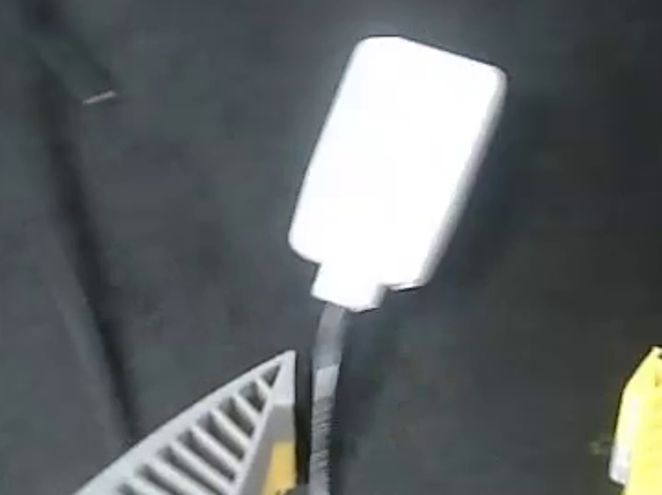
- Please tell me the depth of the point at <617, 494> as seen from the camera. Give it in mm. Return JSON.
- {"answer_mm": 183}
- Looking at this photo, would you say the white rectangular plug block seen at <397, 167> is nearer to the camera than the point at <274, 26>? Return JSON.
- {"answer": true}
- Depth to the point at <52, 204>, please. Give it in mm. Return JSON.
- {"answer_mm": 215}
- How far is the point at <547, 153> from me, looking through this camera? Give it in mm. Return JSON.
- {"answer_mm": 194}
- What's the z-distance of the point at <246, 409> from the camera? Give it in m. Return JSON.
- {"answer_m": 0.112}
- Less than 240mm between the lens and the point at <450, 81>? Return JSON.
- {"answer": true}
